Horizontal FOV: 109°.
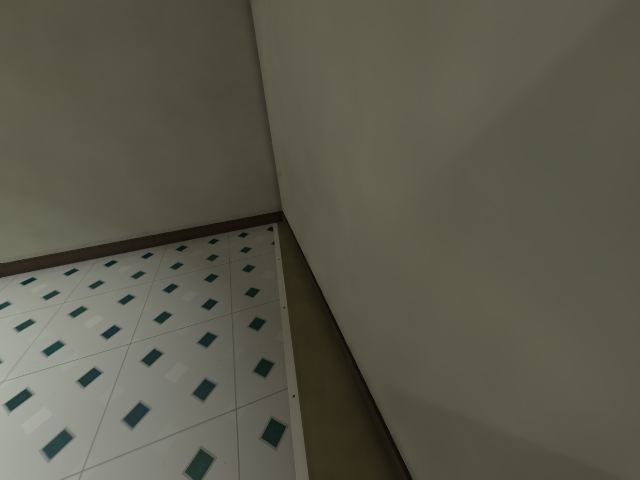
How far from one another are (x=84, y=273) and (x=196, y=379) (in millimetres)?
912

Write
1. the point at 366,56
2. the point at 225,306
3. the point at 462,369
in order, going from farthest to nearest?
the point at 225,306 → the point at 366,56 → the point at 462,369

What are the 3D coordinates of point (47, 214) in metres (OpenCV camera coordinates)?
(-1.230, -0.115, 1.035)

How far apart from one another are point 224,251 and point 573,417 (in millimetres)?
1220

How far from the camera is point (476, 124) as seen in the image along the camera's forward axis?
0.543ft

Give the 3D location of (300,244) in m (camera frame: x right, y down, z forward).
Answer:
(-0.088, 0.020, 1.035)

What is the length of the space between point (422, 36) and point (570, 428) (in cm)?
30.8

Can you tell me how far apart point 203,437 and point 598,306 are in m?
0.725

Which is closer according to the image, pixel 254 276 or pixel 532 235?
pixel 532 235

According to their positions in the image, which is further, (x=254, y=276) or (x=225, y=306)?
(x=254, y=276)

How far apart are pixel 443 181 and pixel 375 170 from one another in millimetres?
116

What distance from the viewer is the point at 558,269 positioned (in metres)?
0.138

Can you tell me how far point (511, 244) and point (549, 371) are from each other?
8.8 cm

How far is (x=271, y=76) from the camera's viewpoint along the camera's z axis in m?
0.832

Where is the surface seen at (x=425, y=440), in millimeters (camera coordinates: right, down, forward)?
(155, 295, 337)

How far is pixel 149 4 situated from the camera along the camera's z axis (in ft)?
2.711

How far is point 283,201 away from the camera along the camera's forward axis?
1270 millimetres

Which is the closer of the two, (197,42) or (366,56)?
(366,56)

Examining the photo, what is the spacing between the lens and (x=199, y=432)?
1.778 feet

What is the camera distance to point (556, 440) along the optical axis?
16.0cm

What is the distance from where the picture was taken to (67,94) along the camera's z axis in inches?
34.31

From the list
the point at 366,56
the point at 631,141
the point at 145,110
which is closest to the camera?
the point at 631,141

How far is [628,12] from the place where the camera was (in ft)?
0.313
